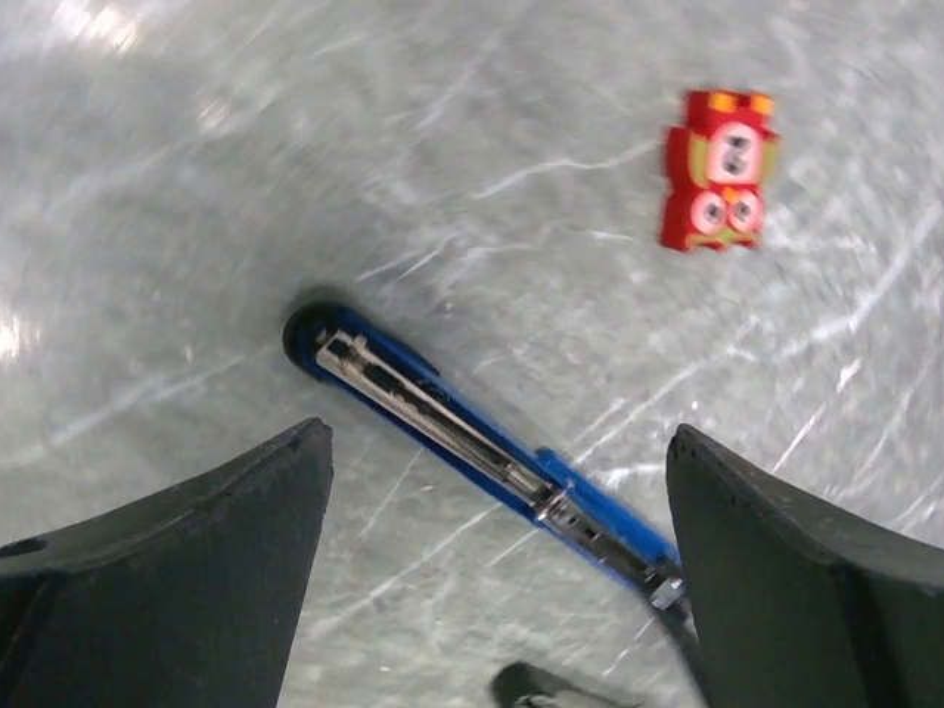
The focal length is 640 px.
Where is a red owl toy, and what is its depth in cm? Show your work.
Pixel: (723, 140)
Edge pixels: (715, 248), (725, 91)
Span in pixels = √((725 − 715)² + (248 − 91)²) = 157 px
Actual span ≈ 6.8 cm
Distance from the camera = focal length × actual span ÷ span in pixels = 640 × 6.8 ÷ 157 = 27.7 cm
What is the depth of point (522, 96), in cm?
24.6
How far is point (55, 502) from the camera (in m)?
0.213
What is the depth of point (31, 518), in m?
0.211
